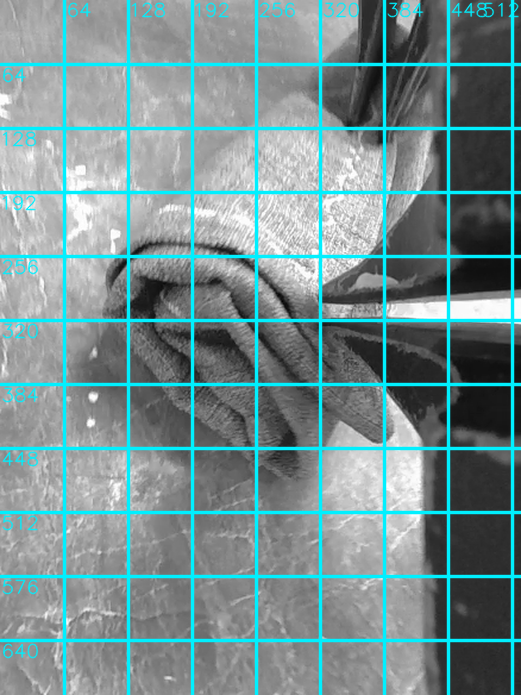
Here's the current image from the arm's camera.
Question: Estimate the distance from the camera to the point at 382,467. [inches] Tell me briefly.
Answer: I'd say 7 inches.

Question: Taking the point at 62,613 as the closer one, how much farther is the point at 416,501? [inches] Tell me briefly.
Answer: That's about 2 inches.

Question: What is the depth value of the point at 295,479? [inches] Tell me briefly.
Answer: 6 inches, roughly.

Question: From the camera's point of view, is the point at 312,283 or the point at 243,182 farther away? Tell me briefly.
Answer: That would be the point at 243,182.

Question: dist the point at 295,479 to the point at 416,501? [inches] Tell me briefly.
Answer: The distance is about 2 inches.

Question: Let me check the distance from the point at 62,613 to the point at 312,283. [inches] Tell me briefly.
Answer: It comes to 4 inches.

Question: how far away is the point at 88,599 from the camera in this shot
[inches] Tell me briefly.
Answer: I'd say 5 inches.

